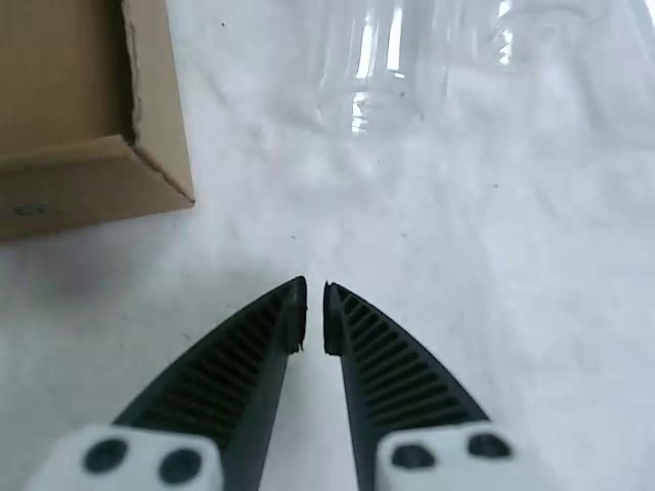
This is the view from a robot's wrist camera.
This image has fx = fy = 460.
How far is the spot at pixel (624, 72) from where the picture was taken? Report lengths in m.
0.18 metres
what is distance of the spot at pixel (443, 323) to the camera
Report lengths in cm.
15 centimetres
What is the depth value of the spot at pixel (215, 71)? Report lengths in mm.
173 millimetres
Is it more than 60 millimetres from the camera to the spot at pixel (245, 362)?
yep
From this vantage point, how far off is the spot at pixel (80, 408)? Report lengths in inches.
6 inches
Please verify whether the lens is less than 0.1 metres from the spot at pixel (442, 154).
nope
